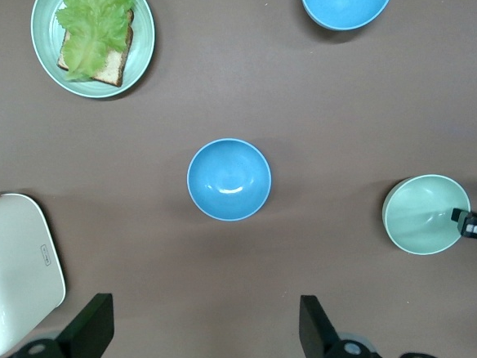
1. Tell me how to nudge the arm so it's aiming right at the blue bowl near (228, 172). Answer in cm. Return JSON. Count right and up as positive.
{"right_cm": 1, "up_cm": 5}
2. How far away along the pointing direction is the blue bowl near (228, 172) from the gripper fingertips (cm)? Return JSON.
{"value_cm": 38}
